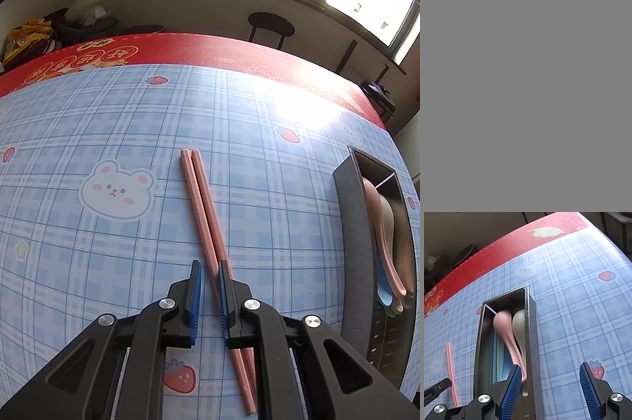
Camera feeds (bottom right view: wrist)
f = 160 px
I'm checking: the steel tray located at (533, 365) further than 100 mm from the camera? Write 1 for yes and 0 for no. 1
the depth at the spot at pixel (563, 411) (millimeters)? It's 162 mm away.
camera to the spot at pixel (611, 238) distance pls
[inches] 45.8 in.
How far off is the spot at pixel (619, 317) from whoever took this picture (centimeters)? Roughly 18.8 cm.
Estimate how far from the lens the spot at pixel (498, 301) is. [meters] Somewhere near 0.273 m.
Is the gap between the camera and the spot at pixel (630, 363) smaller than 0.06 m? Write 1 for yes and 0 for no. 0
